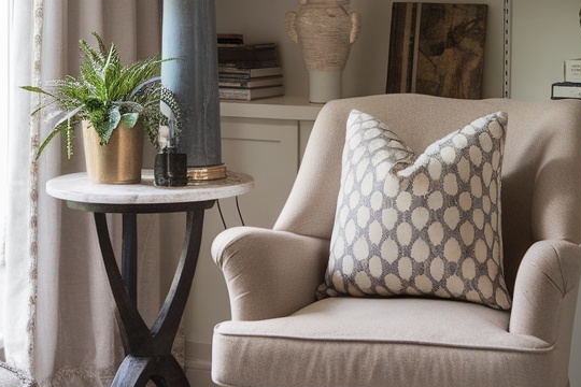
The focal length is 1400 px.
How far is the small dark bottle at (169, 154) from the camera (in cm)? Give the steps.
Edge pixels: (169, 122), (171, 187)
Actual size: about 15.2 cm
Size in pixels = sqrt((171 - 169)^2 + (187 - 122)^2) = 65 px
Depth = focal length * actual size / size in pixels = 1400 * 15.2 / 65 = 327.4 cm
